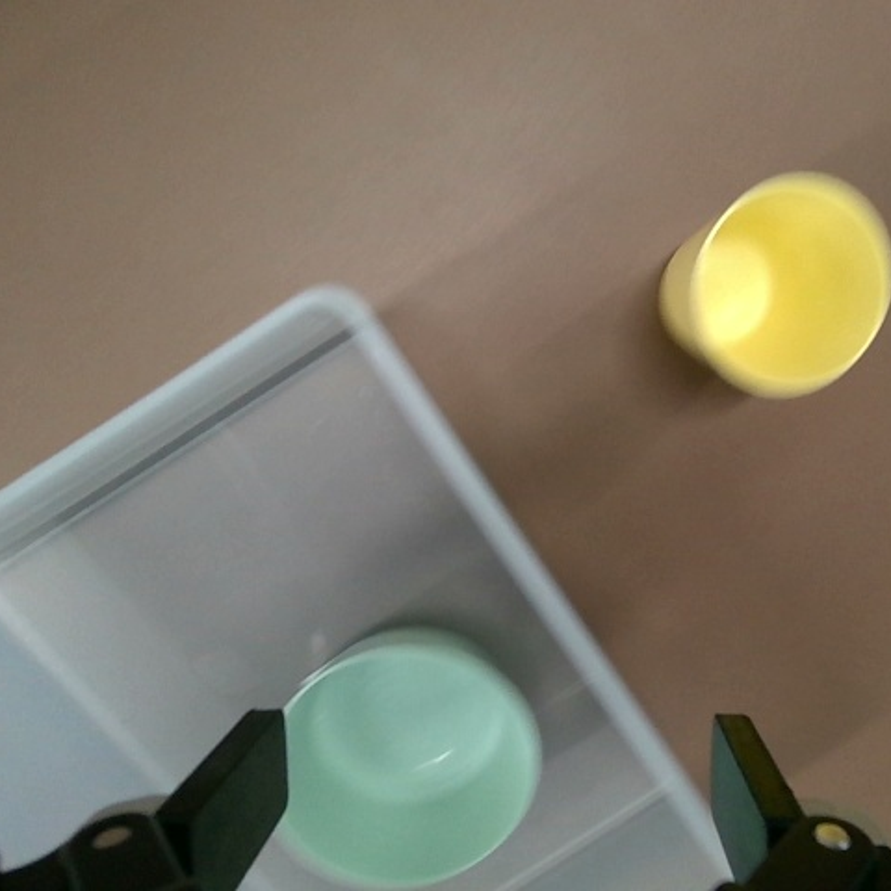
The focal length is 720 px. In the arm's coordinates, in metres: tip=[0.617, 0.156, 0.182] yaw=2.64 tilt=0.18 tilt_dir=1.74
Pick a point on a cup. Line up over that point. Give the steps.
Cup: pixel (778, 288)
Where the gripper would land: (482, 496)
Gap right in the picture: about 0.141 m
Gap up in the picture: about 0.096 m
Picture right, in the arm's axes = (cos(yaw), sin(yaw)) = (cos(2.64), sin(2.64)) = (-0.877, 0.481)
Picture up, in the arm's axes = (-sin(yaw), cos(yaw)) = (-0.481, -0.877)
Move = gap right * picture right + gap up * picture up = 0.141 * (-0.877, 0.481) + 0.096 * (-0.481, -0.877) = (-0.170, -0.016) m
Target = tip + move = (0.617, 0.156) + (-0.170, -0.016) = (0.447, 0.140) m
Distance to move = sqrt((-0.170)^2 + (-0.016)^2) = 0.171 m
Lined up already (within 0.02 m)? 0.171 >= 0.02, so no
